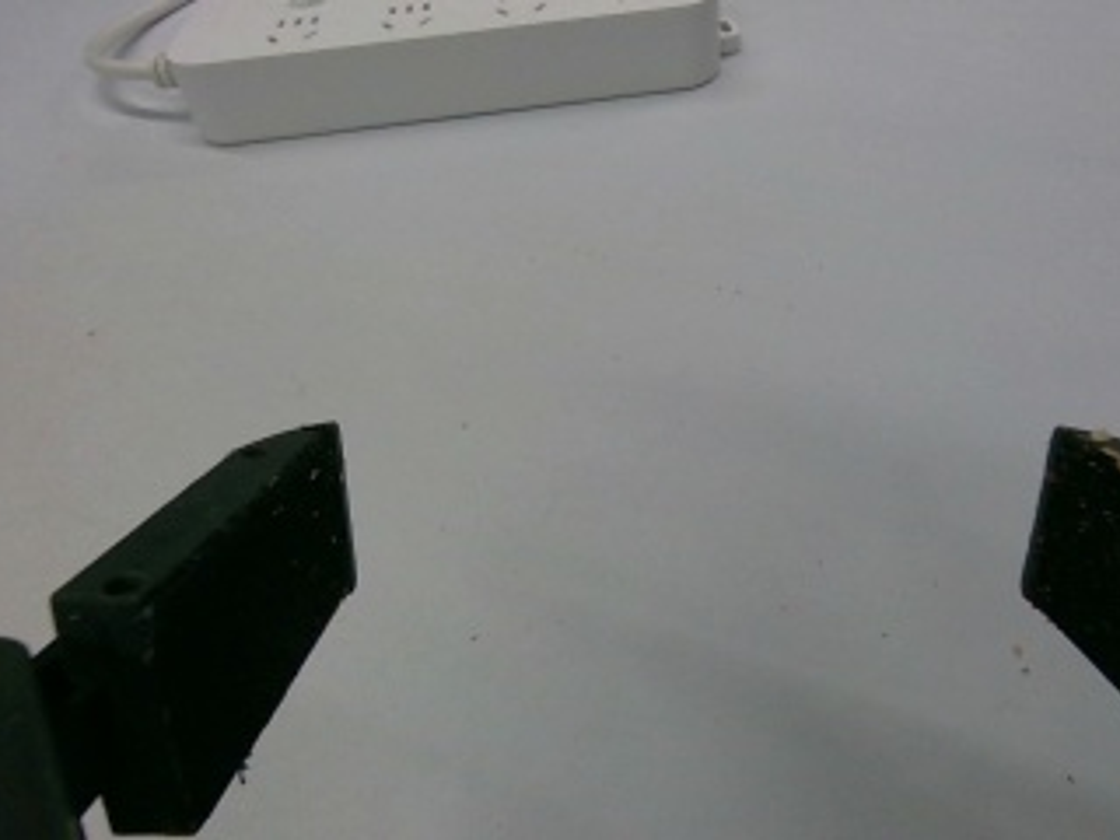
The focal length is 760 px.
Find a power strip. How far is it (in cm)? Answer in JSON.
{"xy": [288, 68], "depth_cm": 26.5}
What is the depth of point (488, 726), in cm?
13.2
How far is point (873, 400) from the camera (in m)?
0.176
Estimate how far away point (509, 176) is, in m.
0.255
